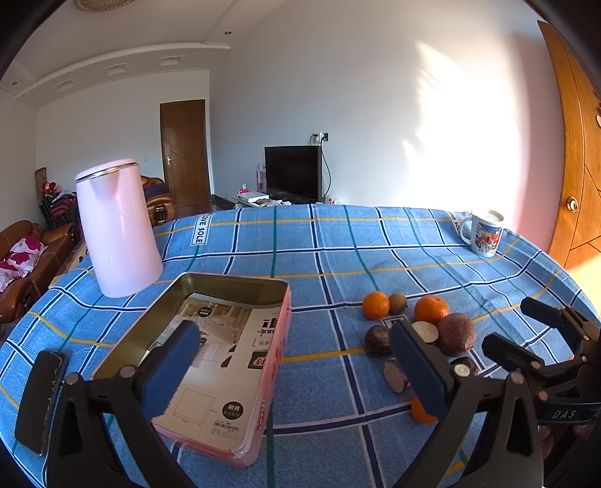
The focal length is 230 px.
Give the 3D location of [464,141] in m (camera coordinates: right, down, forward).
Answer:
(0.897, -0.608, 0.849)

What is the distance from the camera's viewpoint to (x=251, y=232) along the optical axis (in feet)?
1.482

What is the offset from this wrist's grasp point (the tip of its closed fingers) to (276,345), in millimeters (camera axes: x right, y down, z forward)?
(-15, 44, 63)

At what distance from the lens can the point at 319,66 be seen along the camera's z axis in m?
1.389

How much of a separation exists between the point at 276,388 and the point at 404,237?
41.0cm

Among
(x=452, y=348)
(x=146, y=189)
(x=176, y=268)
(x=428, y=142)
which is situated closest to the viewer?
(x=452, y=348)

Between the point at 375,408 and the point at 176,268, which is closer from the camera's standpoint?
the point at 375,408

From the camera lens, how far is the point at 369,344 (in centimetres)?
21.3

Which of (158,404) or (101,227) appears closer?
(158,404)

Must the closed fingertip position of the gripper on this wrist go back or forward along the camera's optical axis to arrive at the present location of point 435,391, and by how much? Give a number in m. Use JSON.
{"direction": "back", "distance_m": 0.073}

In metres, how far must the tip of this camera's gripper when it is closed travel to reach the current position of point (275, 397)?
0.105

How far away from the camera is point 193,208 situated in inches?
148.43

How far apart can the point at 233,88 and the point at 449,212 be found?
3372 millimetres

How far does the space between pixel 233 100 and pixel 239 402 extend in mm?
3558

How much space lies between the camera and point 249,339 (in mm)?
240

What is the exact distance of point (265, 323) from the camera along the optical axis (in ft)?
0.859

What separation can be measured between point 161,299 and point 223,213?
28.6cm

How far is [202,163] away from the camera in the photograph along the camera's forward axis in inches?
153.88

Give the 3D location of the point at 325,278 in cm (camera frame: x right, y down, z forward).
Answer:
(4.8, 3.4, 35.1)

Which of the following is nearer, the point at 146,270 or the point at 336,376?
the point at 336,376

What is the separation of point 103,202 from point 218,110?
3.949 m

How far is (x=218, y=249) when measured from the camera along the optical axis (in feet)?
1.405

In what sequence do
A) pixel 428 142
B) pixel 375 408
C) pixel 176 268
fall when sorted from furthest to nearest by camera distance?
pixel 428 142, pixel 176 268, pixel 375 408

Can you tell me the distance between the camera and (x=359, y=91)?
1236 millimetres

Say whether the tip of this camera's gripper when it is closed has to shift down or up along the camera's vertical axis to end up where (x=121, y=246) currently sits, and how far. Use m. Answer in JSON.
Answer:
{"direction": "up", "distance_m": 0.052}

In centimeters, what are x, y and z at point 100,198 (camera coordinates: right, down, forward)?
(-28.1, -8.6, 23.7)

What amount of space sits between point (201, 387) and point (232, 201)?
12.226 feet
